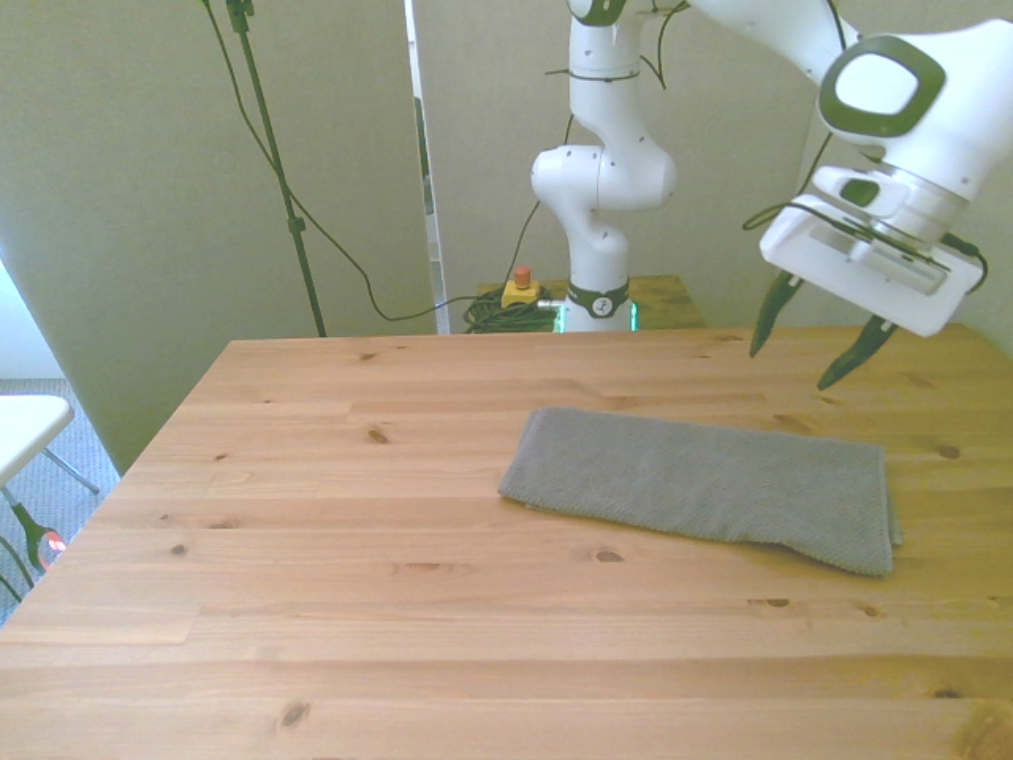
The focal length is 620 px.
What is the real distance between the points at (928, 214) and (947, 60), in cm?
13.1
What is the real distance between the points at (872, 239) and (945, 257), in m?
0.07
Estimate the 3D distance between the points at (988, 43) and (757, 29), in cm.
25.7
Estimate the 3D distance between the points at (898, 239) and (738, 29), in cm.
32.3
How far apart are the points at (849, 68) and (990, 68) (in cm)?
11.1
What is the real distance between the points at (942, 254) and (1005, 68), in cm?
16.1
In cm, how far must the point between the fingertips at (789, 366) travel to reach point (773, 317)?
6.7
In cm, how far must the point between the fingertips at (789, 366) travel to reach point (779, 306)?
7.7
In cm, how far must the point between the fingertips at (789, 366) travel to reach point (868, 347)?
7.9
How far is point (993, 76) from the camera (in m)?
0.52
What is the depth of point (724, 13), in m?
0.71
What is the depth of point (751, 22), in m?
0.71
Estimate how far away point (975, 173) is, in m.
0.55
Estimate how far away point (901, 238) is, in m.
0.59
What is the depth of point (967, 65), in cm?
53.0
